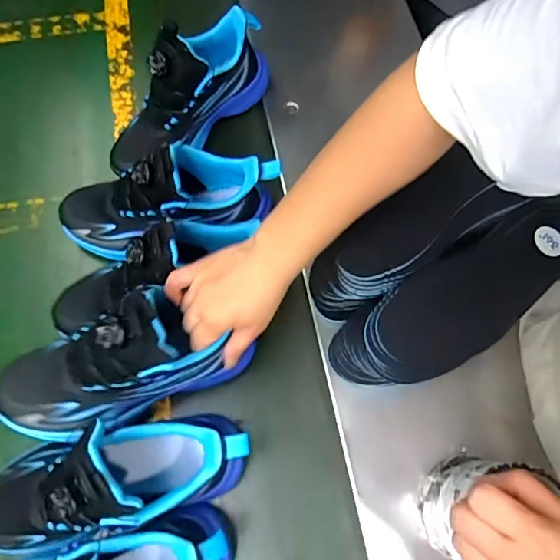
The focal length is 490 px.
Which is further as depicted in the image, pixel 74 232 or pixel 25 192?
pixel 25 192

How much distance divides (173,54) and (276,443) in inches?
16.40

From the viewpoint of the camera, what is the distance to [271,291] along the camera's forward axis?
15.45 inches

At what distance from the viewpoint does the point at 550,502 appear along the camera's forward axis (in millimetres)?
319

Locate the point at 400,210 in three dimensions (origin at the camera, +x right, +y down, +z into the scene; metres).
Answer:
(0.107, -0.063, 0.428)

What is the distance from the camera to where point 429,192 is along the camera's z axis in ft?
1.358

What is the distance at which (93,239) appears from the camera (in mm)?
545

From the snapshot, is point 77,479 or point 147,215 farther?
point 147,215

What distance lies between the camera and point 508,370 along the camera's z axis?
50.9 cm

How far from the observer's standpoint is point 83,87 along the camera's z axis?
668mm

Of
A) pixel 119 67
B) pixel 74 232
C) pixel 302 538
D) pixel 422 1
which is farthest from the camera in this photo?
pixel 422 1

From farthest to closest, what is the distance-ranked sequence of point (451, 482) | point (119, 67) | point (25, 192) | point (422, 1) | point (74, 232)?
point (422, 1)
point (119, 67)
point (25, 192)
point (74, 232)
point (451, 482)

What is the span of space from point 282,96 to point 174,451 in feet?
1.439

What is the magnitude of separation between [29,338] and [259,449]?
0.272m

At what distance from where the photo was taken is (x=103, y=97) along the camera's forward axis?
2.173ft

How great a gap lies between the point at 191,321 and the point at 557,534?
0.958ft

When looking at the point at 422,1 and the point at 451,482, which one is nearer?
the point at 451,482

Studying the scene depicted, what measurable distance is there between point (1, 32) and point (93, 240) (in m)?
0.406

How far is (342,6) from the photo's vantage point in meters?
1.434

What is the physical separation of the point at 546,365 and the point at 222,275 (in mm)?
288

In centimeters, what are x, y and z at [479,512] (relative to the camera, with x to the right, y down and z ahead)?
(12.3, 14.1, 31.3)

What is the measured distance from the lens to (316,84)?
0.660m

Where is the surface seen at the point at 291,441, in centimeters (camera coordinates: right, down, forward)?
(1.3, 16.3, 52.6)
